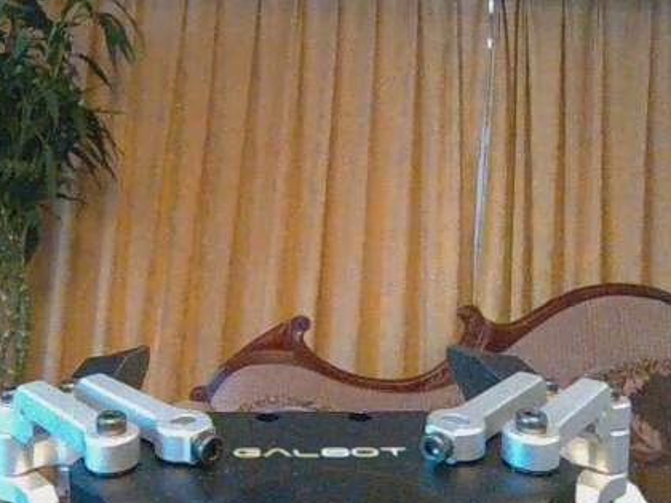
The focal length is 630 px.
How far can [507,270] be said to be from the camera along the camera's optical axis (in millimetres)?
2655

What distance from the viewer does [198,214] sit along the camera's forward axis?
2.59m

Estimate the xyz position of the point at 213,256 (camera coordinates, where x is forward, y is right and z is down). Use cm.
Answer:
(258.5, -51.0, 1.9)

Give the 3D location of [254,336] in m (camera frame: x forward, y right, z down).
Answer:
(2.550, -0.330, 0.341)

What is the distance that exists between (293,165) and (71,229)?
3.191 feet

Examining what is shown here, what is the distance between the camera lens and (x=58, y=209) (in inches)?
98.05

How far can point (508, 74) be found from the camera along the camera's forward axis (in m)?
2.69

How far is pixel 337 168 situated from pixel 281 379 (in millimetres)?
991

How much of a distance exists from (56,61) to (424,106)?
4.801 ft

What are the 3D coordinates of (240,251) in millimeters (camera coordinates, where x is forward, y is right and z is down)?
(2593, -398, -1)

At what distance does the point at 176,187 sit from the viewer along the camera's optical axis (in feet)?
8.48

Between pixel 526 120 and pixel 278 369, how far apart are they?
1.51 m

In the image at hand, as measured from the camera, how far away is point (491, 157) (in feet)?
8.71

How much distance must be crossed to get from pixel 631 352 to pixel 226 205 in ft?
5.08

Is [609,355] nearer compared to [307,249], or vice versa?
[609,355]

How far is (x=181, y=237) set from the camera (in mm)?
2579

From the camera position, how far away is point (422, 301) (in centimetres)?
261.2

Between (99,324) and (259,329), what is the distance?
658 mm

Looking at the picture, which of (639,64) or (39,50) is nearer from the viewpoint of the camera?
(39,50)

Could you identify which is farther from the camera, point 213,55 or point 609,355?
point 213,55

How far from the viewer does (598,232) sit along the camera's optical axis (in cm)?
270.1
